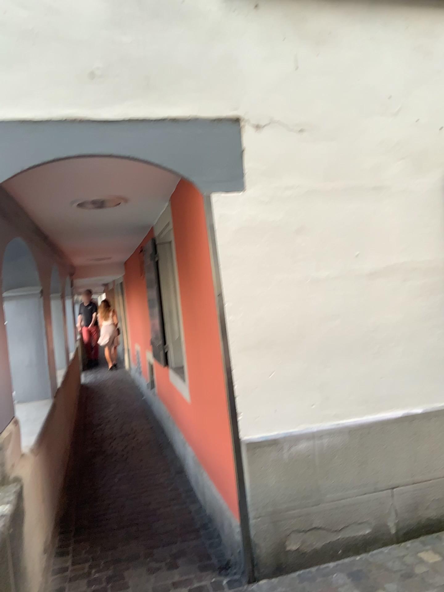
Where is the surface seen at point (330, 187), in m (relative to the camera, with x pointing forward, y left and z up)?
(2.69, -0.59, 0.58)

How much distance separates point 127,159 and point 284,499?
1916 millimetres

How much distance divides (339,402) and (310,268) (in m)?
0.74

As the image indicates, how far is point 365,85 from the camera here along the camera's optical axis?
2.72 meters

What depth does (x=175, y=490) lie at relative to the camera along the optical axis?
377 cm

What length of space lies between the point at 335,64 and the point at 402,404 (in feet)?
6.23

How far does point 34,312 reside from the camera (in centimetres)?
432

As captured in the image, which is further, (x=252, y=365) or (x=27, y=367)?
(x=27, y=367)

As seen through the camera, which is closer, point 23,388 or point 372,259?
point 372,259

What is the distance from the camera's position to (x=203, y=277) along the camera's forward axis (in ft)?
8.68

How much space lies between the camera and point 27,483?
7.96 ft

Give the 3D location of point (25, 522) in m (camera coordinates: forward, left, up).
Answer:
(2.21, 0.88, -1.02)

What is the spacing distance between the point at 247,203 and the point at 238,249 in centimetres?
25

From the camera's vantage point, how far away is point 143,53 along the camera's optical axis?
245 centimetres

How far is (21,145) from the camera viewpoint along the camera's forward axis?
2.35 m

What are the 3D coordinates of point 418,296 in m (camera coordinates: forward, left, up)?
(2.80, -1.11, -0.01)

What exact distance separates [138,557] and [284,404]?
4.05 ft

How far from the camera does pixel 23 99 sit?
2.34 m

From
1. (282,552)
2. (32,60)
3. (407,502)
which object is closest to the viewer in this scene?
(32,60)

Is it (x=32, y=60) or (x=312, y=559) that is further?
(x=312, y=559)

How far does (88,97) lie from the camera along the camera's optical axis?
2402 millimetres

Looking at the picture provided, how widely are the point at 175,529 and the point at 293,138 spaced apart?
2452 millimetres

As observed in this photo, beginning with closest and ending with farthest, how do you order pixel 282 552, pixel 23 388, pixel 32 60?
1. pixel 32 60
2. pixel 282 552
3. pixel 23 388
